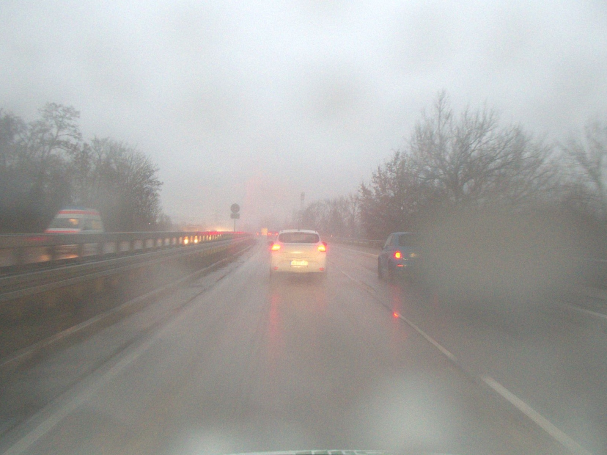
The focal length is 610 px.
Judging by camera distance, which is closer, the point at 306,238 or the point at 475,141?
the point at 306,238

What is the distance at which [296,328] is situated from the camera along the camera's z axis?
16945 mm

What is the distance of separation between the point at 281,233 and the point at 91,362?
1069 cm

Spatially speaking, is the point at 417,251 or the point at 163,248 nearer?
the point at 417,251

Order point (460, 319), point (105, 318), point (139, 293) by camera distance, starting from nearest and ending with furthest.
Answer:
point (105, 318)
point (139, 293)
point (460, 319)

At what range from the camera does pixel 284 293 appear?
17.0 metres

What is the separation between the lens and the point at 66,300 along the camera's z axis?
12.0 m

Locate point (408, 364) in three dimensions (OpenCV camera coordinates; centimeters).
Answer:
(117, 146, 688)

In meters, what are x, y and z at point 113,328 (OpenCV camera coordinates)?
(-2.91, 1.47, 9.46)

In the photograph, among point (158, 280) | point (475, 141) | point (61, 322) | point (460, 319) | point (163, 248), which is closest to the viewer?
point (61, 322)

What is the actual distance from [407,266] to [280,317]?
3.99 m

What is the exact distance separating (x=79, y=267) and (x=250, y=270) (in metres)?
5.78

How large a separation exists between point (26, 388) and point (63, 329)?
9.02ft

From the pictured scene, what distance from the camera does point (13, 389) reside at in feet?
19.5

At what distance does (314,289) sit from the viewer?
17.1 meters

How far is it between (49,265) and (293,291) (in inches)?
297

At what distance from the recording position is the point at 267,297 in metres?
16.8

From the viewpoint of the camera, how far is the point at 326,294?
17.0 meters

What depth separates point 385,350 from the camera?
7.74m

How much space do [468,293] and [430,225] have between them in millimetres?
2215

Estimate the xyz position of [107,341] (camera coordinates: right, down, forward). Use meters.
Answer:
(-2.62, 1.46, 8.25)

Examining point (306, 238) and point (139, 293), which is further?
point (306, 238)

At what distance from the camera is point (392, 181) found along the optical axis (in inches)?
705
